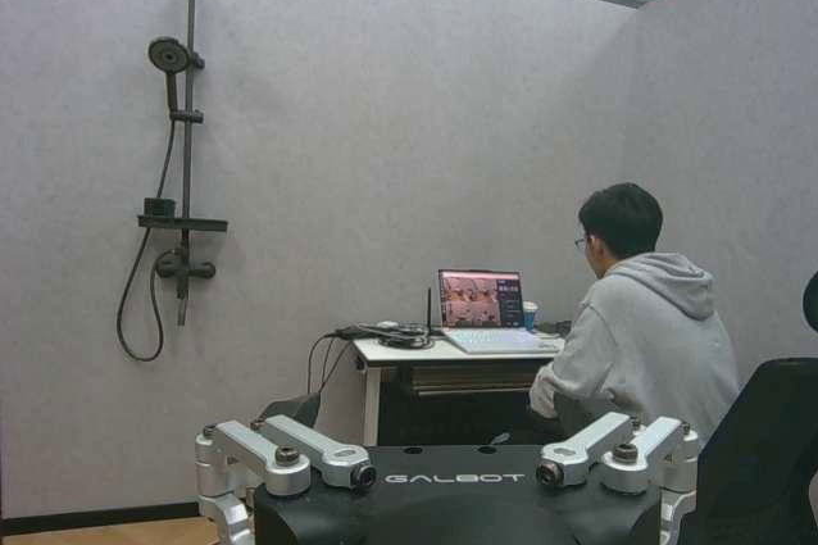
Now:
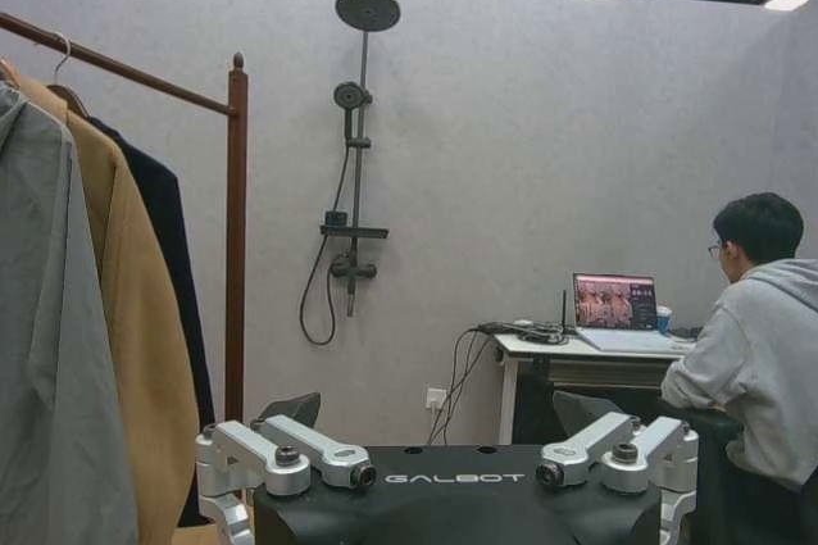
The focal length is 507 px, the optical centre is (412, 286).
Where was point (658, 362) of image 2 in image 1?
[525, 362]
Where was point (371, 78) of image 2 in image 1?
[202, 39]
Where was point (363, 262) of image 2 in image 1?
[197, 259]
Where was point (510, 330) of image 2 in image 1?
[371, 334]
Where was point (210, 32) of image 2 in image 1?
out of view
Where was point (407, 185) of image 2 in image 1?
[249, 169]
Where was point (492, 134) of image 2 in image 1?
[349, 114]
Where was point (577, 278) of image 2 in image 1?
[443, 275]
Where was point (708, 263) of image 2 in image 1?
[571, 255]
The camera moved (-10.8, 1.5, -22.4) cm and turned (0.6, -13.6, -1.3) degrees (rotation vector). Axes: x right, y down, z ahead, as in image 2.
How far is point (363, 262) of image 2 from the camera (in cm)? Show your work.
In image 1: (197, 259)
Lens distortion: small
Without the rotation = (197, 259) rotated by (-0.6, 13.6, 1.3) degrees = (329, 263)
Shift in x = 329 − 363 = -34 px
Pixels from centre = 329 − 412 = -83 px
Depth = (focal length × move right − pixels from centre × move ahead) ÷ shift = (507 × (-10.8) − (-83) × (-22.4)) ÷ (-34) = (-5475.6 − 1859.2) ÷ (-34) = -7334.8 ÷ (-34) = 215.7 cm
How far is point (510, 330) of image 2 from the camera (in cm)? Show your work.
In image 1: (371, 334)
Lens distortion: small
Without the rotation = (371, 334) rotated by (-0.6, 13.6, 1.3) degrees = (491, 340)
Shift in x = 491 − 510 = -19 px
Pixels from centre = 491 − 412 = 79 px
Depth = (focal length × move right − pixels from centre × move ahead) ÷ shift = (507 × (-10.8) − 79 × (-22.4)) ÷ (-19) = (-5475.6 − (-1769.6)) ÷ (-19) = -3706 ÷ (-19) = 195.1 cm
